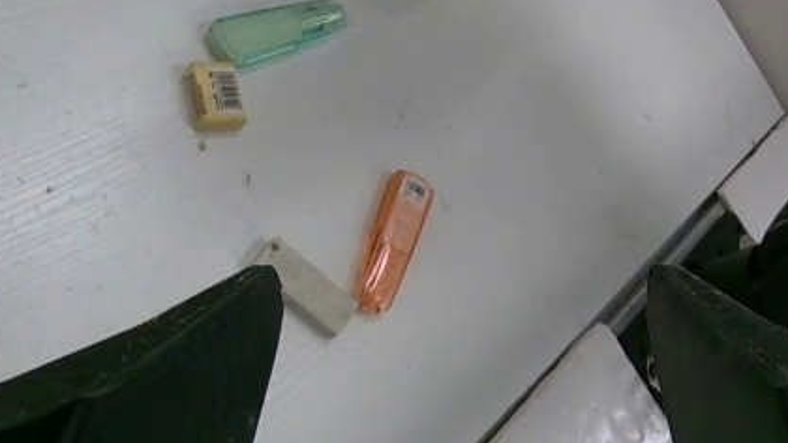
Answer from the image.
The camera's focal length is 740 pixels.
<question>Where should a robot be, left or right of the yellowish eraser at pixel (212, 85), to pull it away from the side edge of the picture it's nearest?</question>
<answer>right</answer>
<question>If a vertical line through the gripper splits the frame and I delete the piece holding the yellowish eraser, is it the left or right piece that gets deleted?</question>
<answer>left</answer>
